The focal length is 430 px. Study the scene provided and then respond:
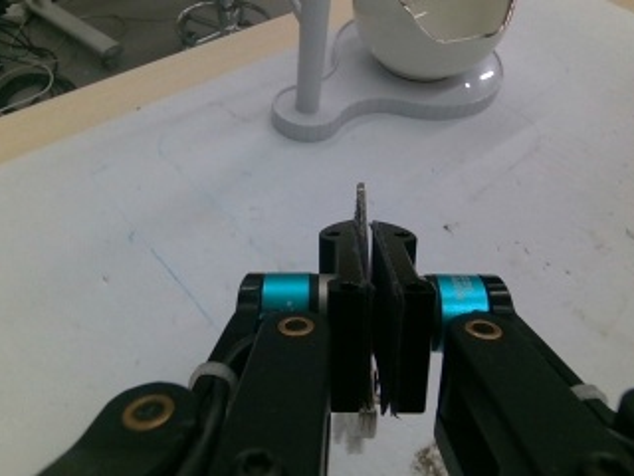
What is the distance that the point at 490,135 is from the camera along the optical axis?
38.0 centimetres

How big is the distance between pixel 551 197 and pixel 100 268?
0.337m

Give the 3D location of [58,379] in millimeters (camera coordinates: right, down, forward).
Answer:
(-138, 76, 230)

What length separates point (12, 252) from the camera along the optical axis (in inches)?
10.75

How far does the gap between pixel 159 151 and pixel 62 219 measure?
0.281ft

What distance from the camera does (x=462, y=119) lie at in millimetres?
389

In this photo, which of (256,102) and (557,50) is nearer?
(256,102)

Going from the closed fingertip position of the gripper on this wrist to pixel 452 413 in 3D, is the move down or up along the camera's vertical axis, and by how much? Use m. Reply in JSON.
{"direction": "down", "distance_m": 0.022}

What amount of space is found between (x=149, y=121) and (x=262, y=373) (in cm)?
34.0

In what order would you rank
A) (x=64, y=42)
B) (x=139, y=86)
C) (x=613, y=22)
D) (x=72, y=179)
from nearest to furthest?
(x=72, y=179) < (x=139, y=86) < (x=613, y=22) < (x=64, y=42)

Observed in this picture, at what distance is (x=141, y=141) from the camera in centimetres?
33.9

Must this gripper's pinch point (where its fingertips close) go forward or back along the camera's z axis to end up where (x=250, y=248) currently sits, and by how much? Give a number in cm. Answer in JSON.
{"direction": "forward", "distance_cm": 17.6}

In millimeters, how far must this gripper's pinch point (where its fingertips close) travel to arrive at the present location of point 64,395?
197

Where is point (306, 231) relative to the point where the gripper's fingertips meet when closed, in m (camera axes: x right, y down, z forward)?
(-0.019, -0.012, 0.189)

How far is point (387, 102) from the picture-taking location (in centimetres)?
37.8

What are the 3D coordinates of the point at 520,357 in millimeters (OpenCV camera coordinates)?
(31, 18, 64)

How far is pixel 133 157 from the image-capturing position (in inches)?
12.95

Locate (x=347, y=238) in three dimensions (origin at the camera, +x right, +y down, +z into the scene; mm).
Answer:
(8, 0, 107)

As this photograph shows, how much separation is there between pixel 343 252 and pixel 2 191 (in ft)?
1.003

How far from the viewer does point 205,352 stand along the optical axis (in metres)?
0.246

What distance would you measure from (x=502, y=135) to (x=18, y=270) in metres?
0.385

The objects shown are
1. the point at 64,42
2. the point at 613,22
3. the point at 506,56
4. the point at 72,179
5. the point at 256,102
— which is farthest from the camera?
the point at 64,42

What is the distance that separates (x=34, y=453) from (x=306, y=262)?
6.89 inches

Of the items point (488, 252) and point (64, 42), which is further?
point (64, 42)

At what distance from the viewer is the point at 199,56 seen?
1.451 ft

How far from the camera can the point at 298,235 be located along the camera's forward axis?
29.9 centimetres

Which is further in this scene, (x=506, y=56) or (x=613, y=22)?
(x=613, y=22)
